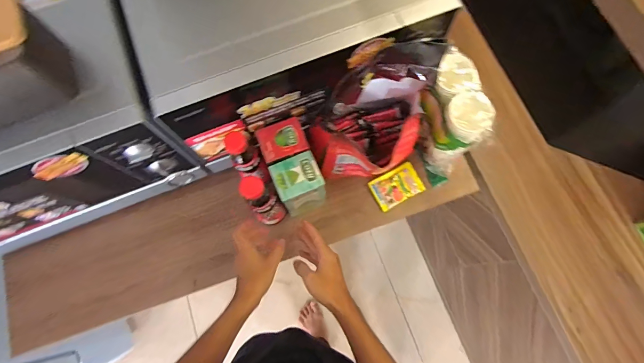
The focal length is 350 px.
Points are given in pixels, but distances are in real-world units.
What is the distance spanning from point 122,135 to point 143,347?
1.111 meters

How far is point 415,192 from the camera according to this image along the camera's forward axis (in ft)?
2.342

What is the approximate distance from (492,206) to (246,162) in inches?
20.47

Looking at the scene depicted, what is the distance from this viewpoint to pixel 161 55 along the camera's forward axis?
1.797ft

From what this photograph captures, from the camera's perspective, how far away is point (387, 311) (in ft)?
4.313

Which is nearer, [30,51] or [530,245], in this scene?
[30,51]

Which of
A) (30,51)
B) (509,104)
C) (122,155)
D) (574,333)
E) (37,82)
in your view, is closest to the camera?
(30,51)

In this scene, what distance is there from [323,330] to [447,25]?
1.110 metres

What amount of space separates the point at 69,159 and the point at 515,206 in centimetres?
80.6

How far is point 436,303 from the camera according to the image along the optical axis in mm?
1333

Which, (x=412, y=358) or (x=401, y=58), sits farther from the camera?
(x=412, y=358)

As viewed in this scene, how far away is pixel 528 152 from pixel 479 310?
52.8 cm

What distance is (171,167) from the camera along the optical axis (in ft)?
2.068

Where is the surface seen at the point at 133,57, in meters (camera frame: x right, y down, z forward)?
(-0.279, -0.183, 0.513)

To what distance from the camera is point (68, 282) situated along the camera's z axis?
0.676 meters

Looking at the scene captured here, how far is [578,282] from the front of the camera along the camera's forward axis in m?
0.673

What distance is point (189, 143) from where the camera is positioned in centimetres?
56.9

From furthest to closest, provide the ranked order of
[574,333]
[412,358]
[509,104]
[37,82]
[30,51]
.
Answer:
[412,358] → [509,104] → [574,333] → [37,82] → [30,51]

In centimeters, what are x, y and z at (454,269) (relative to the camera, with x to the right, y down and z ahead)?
(41.5, 27.5, 108.9)

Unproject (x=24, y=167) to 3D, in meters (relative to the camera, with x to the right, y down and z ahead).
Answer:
(-0.398, -0.018, 0.465)

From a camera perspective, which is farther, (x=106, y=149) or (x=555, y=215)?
(x=555, y=215)

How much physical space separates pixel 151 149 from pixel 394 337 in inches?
44.36

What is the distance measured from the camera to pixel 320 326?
129.7cm
